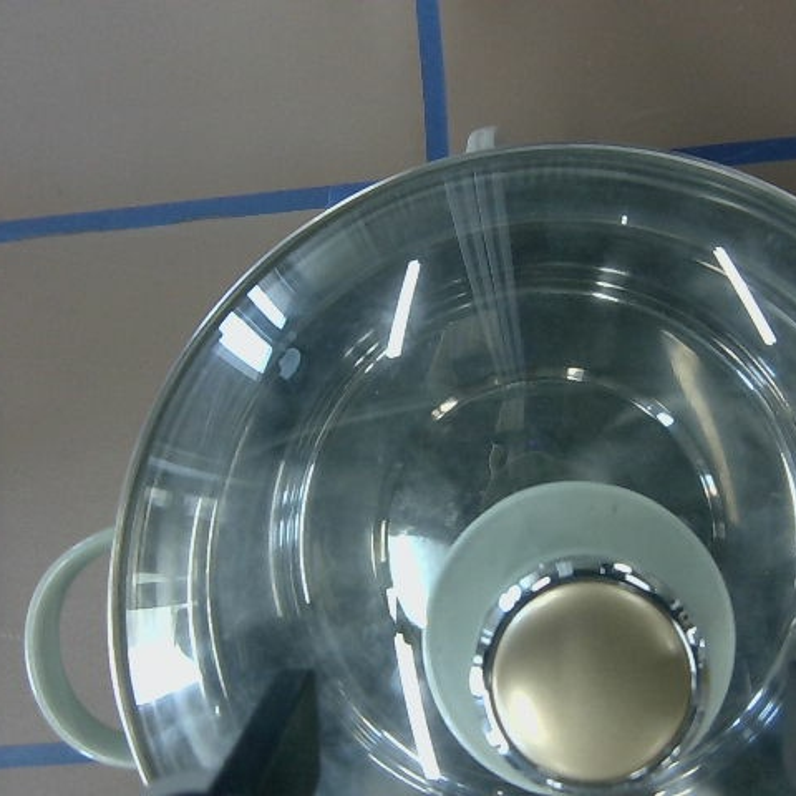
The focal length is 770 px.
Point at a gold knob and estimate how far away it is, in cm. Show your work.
Position in the image: (592, 672)
Edge pixels: (512, 616), (673, 745)
Apparent size = √((673 − 512)² + (745 − 616)²) = 206 px
Real size ≈ 3.7 cm
Distance from the camera = focal length × real size ÷ apparent size = 770 × 3.7 ÷ 206 = 13.8 cm
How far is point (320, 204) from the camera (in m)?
0.341
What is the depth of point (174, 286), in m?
0.343
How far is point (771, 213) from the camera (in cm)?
19.9
